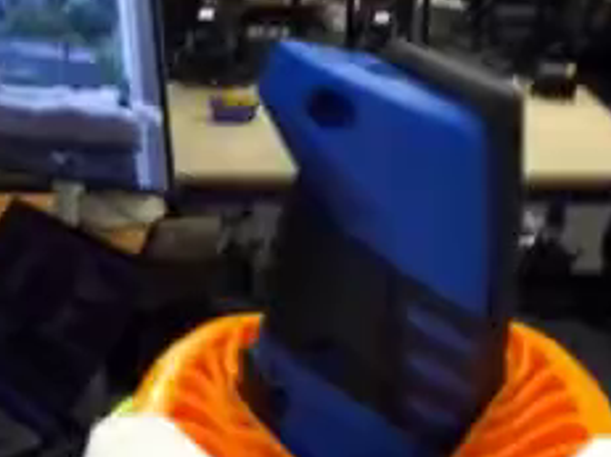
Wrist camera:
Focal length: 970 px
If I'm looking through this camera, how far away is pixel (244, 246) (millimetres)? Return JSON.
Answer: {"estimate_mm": 2869}
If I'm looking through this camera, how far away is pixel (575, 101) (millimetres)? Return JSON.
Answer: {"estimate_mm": 2803}
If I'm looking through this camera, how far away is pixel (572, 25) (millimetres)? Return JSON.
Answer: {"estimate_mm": 5468}
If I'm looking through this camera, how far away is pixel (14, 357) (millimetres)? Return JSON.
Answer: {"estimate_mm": 1039}
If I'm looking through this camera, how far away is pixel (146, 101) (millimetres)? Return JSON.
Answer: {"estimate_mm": 1420}
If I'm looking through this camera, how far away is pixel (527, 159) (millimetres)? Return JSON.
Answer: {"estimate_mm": 2272}
